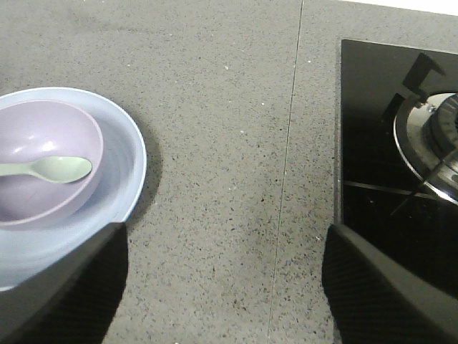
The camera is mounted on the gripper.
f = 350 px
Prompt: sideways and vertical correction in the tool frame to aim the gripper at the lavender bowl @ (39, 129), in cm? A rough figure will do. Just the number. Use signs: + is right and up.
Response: (-20, -3)

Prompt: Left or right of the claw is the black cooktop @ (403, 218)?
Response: right

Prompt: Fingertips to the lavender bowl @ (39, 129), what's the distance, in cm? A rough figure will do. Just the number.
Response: 33

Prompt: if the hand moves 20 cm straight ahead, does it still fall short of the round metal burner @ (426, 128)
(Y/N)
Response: Y

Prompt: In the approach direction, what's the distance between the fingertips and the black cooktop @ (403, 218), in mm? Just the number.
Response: 209

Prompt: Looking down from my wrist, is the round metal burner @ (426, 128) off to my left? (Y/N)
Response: N

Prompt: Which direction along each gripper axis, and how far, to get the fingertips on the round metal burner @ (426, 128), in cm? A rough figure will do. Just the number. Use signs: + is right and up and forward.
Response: (23, -4, 29)

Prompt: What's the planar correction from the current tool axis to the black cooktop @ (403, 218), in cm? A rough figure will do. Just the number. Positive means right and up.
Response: (18, -11)

